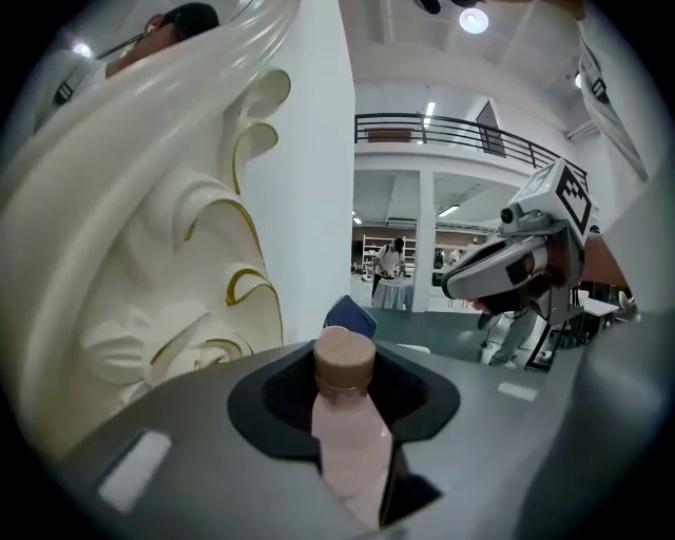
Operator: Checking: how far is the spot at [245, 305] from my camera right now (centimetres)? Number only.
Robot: 10.3
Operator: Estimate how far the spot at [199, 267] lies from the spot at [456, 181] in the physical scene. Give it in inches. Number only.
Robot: 136.5
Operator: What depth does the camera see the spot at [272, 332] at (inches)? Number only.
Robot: 5.1
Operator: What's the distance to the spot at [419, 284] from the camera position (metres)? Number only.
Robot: 2.343
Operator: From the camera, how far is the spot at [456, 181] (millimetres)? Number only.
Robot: 2273
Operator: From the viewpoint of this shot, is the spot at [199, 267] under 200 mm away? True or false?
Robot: true
